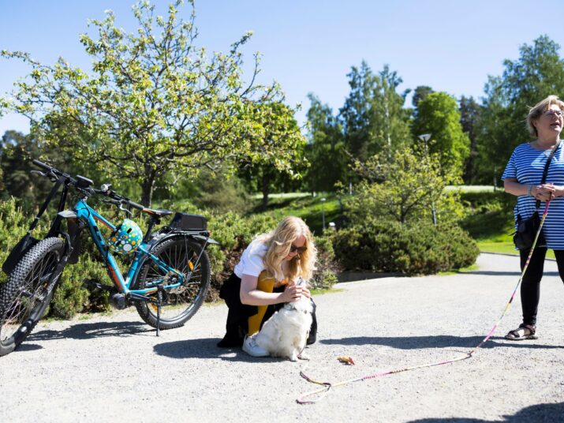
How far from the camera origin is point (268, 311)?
4461mm

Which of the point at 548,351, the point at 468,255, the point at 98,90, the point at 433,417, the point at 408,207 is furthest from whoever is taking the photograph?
the point at 408,207

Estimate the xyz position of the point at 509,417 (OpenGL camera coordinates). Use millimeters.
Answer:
(1223, -1106, -2810)

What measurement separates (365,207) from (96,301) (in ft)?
70.3

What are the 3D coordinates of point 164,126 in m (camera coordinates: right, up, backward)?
(-1.96, 1.41, -8.72)

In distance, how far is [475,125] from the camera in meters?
68.3

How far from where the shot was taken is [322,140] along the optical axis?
5493 cm

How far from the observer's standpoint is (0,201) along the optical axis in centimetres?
591

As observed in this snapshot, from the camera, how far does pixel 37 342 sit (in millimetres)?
4634

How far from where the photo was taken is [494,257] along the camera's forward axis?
761 inches

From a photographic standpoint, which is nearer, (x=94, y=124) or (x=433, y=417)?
(x=433, y=417)

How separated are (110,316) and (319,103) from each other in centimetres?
5318

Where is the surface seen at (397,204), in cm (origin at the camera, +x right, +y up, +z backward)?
(508, 33, -2302)

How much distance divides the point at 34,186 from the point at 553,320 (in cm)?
3388

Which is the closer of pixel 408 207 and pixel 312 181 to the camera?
pixel 408 207

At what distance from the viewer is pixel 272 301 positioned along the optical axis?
4.14 metres

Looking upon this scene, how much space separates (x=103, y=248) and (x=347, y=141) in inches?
1865

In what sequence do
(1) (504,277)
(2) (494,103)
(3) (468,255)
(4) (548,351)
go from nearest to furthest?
(4) (548,351)
(1) (504,277)
(3) (468,255)
(2) (494,103)

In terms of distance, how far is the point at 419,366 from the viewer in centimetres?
383

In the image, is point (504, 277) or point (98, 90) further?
point (504, 277)

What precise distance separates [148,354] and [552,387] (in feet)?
9.67

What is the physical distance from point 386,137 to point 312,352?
43.3 meters

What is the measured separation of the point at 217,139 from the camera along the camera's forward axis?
9.16 m
